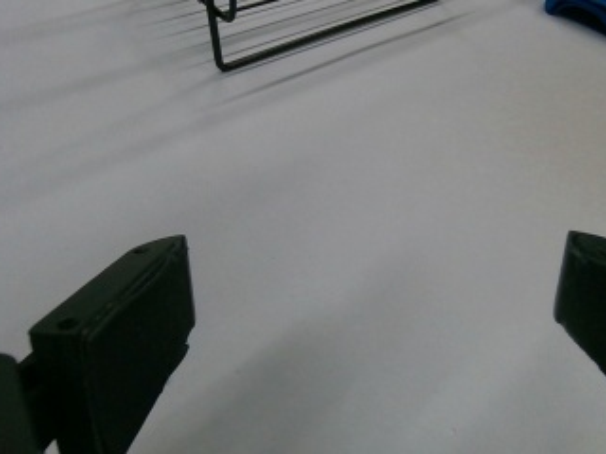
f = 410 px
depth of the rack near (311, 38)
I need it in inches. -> 10.5 in.
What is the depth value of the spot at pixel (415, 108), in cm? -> 23.0 cm.
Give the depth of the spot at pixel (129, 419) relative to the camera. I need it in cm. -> 7.2 cm.
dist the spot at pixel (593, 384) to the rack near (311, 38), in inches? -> 9.5 in.
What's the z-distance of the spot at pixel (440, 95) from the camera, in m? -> 0.239 m.
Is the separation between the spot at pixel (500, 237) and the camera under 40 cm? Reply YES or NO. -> YES.
